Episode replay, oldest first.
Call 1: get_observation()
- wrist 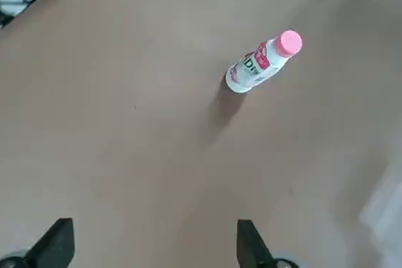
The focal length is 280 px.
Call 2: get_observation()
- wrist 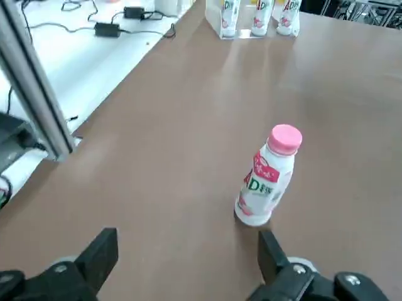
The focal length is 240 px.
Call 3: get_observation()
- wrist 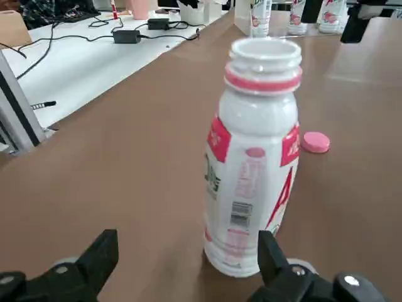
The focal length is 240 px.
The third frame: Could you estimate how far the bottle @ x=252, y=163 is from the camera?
It's 5.7 inches away.

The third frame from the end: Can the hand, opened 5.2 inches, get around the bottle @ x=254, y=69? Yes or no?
Yes.

